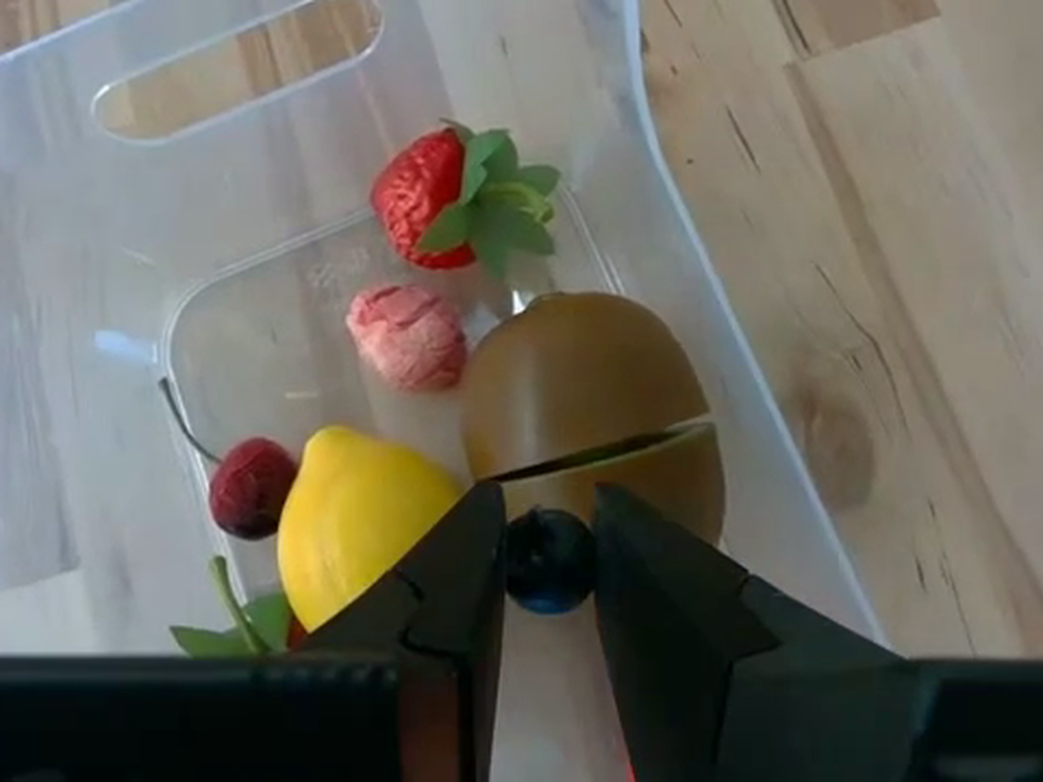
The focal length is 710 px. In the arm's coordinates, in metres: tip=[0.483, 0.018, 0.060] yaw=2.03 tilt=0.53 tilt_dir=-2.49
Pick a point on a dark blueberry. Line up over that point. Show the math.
Dark blueberry: at (550, 550)
Going straight down, the gripper lands at: (561, 521)
Error right in the picture ≈ -0.001 m
Error up in the picture ≈ -0.005 m
Picture right, in the arm's axes = (cos(yaw), sin(yaw)) = (cos(2.03), sin(2.03)) = (-0.443, 0.896)
Picture up, in the arm's axes = (-sin(yaw), cos(yaw)) = (-0.896, -0.443)
Move = error right × picture right + error up × picture up = -0.001 × (-0.443, 0.896) + (-0.005) × (-0.896, -0.443) = (0.005, 0.001) m
New position = tip + move = (0.483, 0.018) + (0.005, 0.001) = (0.488, 0.019) m
Length of the move = √(0.005² + 0.001²) = 0.005 m
Lined up before the move (within 0.02 m)? 0.005 < 0.02, so yes
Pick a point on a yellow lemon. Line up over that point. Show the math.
Yellow lemon: at (372, 496)
Going straight down, the gripper lands at: (561, 521)
Error right in the picture ≈ -0.038 m
Error up in the picture ≈ 0.004 m
Picture right, in the arm's axes = (cos(yaw), sin(yaw)) = (cos(2.03), sin(2.03)) = (-0.443, 0.896)
Picture up, in the arm's axes = (-sin(yaw), cos(yaw)) = (-0.896, -0.443)
Move = error right × picture right + error up × picture up = -0.038 × (-0.443, 0.896) + 0.004 × (-0.896, -0.443) = (0.013, -0.036) m
New position = tip + move = (0.483, 0.018) + (0.013, -0.036) = (0.496, -0.018) m
Length of the move = √(0.013² + (-0.036)²) = 0.038 m
Lined up before the move (within 0.02 m)? 0.038 ≥ 0.02, so no
